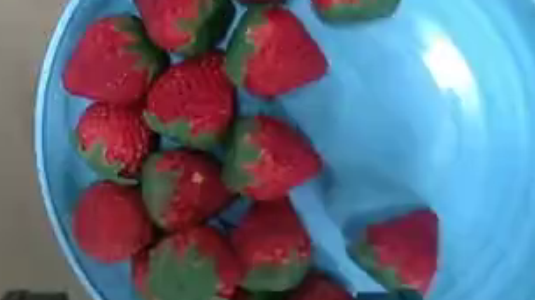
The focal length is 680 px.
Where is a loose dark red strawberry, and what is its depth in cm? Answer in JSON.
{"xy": [399, 248], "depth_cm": 23.7}
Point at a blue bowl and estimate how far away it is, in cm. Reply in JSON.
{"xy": [492, 125], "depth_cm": 24.4}
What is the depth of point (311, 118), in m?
0.256
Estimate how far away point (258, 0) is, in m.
0.233
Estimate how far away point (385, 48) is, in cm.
24.6
